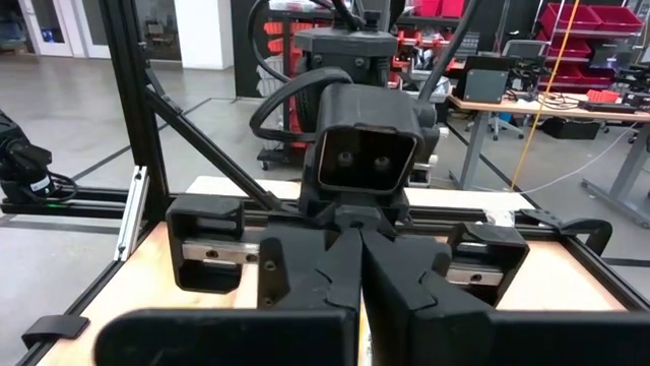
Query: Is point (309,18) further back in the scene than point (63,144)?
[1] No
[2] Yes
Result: 1
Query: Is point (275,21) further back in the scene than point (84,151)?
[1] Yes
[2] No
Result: 2
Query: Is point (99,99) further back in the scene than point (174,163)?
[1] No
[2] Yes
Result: 2
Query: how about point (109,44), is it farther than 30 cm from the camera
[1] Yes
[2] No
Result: 1
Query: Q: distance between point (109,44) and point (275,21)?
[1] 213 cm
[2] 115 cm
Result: 1
